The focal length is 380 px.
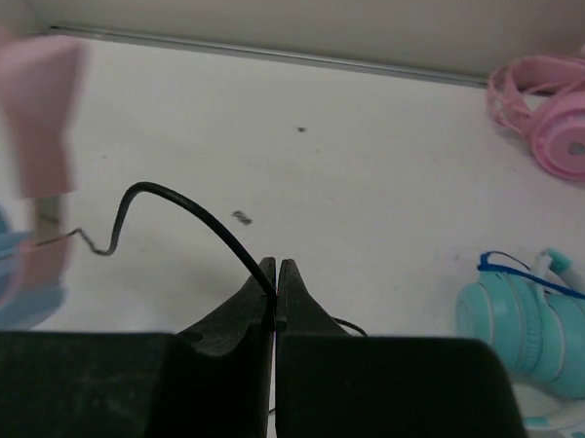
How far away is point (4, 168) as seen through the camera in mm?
579

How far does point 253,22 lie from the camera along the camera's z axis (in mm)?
659

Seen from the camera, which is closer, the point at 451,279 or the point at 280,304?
the point at 280,304

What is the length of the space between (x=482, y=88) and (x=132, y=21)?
65.7 cm

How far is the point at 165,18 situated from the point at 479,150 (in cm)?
60.3

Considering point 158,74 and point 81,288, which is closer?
point 81,288

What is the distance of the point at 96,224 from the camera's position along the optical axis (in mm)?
508

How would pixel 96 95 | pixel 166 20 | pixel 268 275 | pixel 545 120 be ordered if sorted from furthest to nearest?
pixel 166 20, pixel 96 95, pixel 545 120, pixel 268 275

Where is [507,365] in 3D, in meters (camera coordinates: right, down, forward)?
(0.187, 0.127, 0.328)

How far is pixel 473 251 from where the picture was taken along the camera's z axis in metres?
0.436

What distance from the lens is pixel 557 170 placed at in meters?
0.466

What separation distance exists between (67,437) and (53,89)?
20.3 centimetres

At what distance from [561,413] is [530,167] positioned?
11.76 inches

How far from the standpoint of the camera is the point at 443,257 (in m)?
0.436

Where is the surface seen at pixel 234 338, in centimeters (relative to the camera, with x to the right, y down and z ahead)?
(-1.1, 2.3, 7.3)

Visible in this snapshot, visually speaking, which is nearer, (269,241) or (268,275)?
(268,275)

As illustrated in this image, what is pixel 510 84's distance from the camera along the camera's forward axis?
50.6 centimetres

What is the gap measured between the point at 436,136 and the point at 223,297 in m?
0.359

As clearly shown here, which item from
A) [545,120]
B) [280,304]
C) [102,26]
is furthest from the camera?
[102,26]

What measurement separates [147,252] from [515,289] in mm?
404

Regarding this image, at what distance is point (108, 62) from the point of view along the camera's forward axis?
701 mm

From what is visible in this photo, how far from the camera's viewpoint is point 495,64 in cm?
57.9

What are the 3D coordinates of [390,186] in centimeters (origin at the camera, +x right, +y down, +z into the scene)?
(12.7, -4.2, 49.5)
